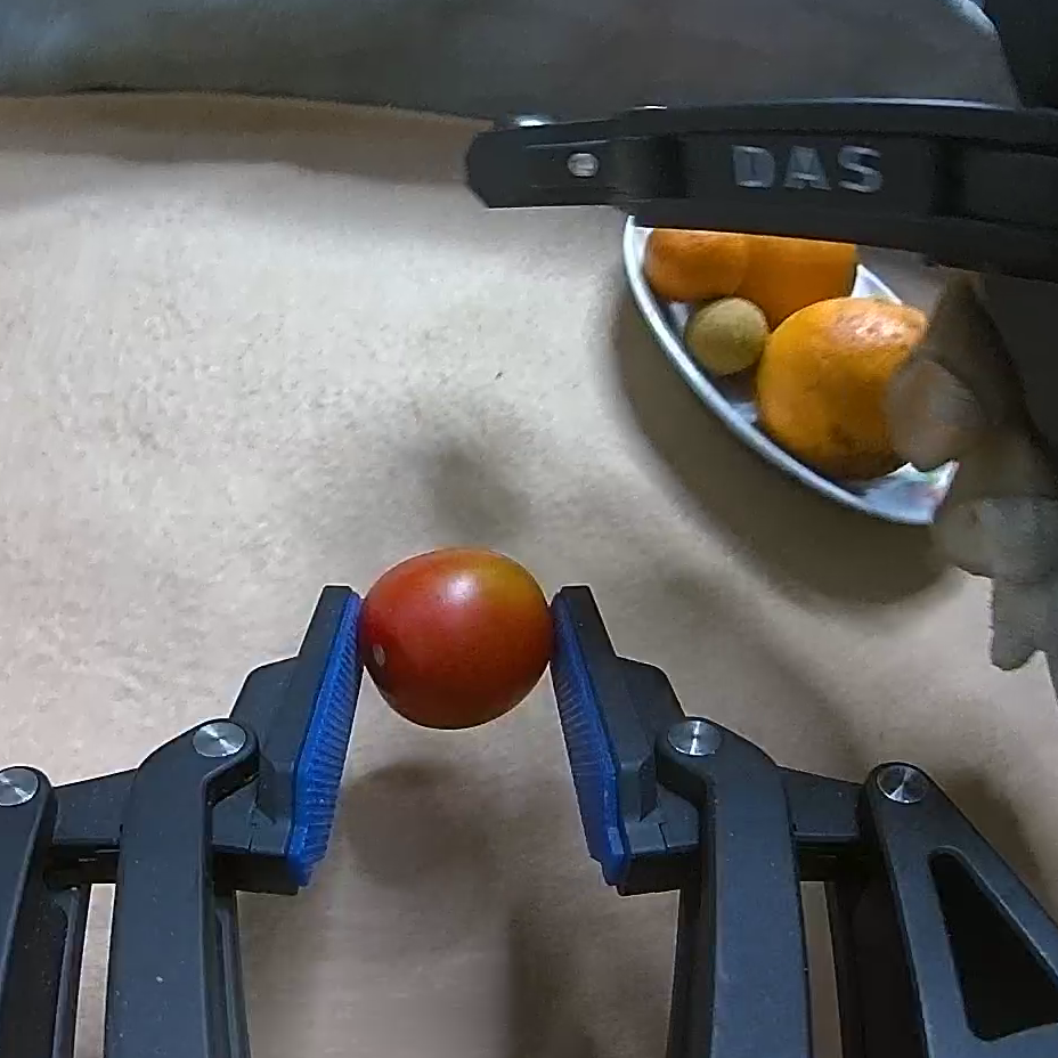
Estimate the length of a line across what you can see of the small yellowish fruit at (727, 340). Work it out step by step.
Actual span ≈ 2.6 cm
Edge pixels: (720, 299), (734, 376)
Span in pixels = √((734 − 720)² + (376 − 299)²) = 78 px
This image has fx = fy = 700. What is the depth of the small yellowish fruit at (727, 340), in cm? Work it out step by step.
Depth = focal length × actual span / span in pixels = 700 × 2.6 / 78 = 23.3 cm
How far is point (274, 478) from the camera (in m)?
0.176
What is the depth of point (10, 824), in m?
0.058
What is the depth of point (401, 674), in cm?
10.8
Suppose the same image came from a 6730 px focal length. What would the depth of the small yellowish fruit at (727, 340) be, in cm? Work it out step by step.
Depth = focal length × actual span / span in pixels = 6730 × 2.6 / 78 = 224.3 cm
